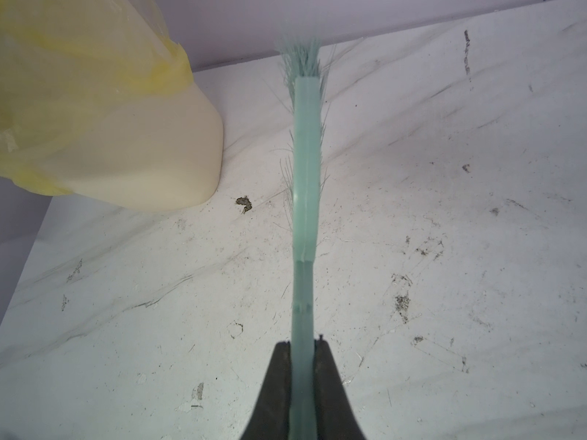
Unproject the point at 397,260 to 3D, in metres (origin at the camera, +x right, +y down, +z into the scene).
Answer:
(0.122, 0.044, 0.290)

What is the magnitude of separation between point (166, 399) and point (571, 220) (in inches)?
20.37

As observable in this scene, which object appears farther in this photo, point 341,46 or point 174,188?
point 341,46

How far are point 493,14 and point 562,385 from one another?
420 mm

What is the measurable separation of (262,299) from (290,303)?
4.1cm

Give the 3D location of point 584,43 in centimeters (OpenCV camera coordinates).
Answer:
(34.5, -19.5, 27.8)

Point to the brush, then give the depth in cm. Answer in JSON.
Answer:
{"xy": [306, 171], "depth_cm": 8.9}

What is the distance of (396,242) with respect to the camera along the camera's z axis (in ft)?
0.970

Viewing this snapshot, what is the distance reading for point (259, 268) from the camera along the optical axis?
1.150 feet

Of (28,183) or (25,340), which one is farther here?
(25,340)

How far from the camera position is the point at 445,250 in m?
0.275

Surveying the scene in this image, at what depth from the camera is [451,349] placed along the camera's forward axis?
251mm

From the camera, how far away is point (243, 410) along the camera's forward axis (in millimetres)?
307

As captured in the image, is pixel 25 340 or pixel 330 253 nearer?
pixel 330 253

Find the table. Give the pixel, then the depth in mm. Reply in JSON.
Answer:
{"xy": [485, 267], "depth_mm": 258}

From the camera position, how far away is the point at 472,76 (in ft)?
1.032

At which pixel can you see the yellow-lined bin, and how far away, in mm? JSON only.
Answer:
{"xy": [104, 133], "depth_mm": 248}

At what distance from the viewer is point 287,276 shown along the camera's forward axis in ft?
1.091

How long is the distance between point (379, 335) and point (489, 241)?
15.3cm

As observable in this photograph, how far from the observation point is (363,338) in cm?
28.2
